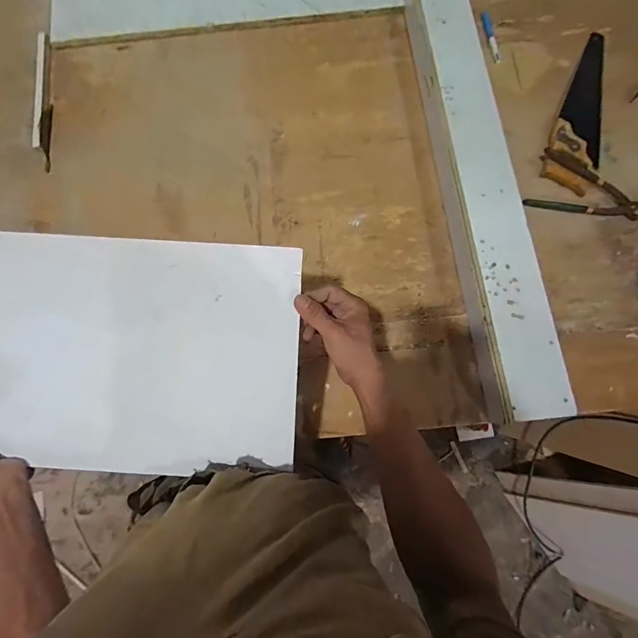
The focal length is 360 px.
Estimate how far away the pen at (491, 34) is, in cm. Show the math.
Edges: (483, 11), (498, 63)
Physical span across the line of sight ≈ 12.1 cm
Span in the image = √((498 − 483)² + (63 − 11)²) = 54 px
Depth = focal length × physical span / span in the image = 360 × 12.1 / 54 = 80.7 cm
